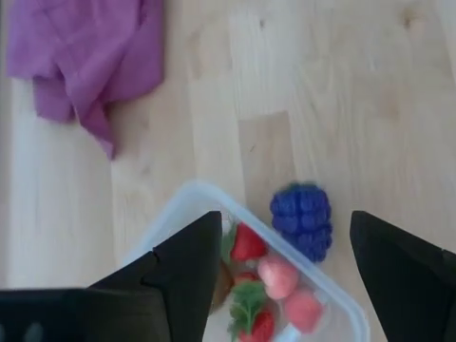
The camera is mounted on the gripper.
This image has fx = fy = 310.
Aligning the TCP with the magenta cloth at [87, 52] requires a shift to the left.
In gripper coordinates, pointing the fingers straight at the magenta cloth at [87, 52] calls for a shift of 18.0cm left and 6.5cm up.
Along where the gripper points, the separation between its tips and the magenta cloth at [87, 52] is 22.2cm.
